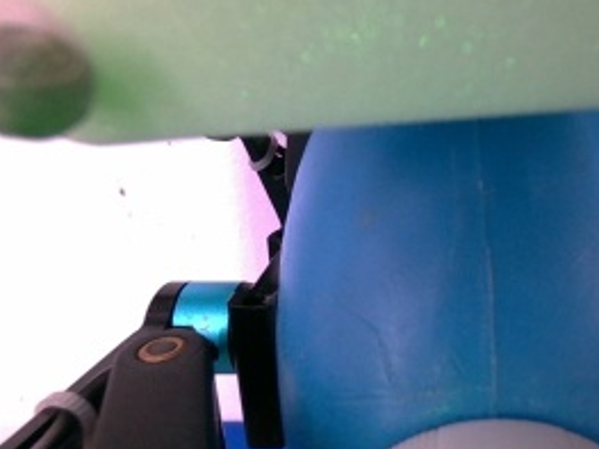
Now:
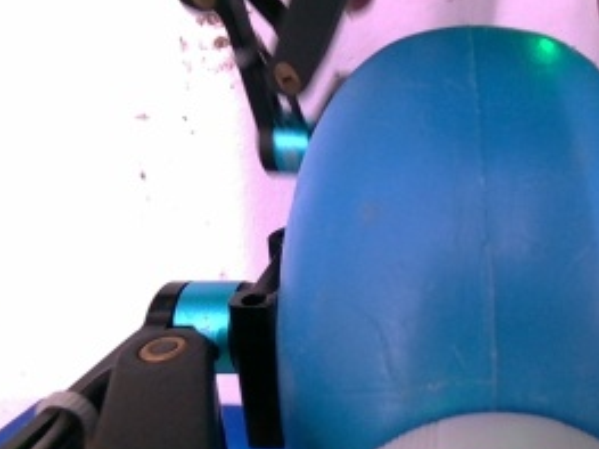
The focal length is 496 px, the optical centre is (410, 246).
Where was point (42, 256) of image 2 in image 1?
[31, 281]
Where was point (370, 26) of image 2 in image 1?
hidden
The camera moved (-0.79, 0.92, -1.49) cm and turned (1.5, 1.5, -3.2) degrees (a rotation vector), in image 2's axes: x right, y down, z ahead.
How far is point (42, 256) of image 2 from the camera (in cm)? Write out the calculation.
Match in image 1: (31, 281)
Lens distortion: small
With the camera's turn undone = (31, 281) rotated by (-1.5, -1.5, 3.2) degrees = (8, 273)
Shift in x = 8 - 42 = -34 px
Pixels from centre = 8 - 410 = -402 px
Depth = (focal length * move right - pixels from centre * move ahead) / shift = (496 * (-0.79) - (-402) * (-1.49)) / (-34) = (-391.84 - 598.98) / (-34) = -990.82 / (-34) = 29.1 cm
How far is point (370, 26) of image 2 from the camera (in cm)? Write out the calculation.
Match in image 1: hidden, so can't triangulate
Depth by eye ~ 24.4 cm
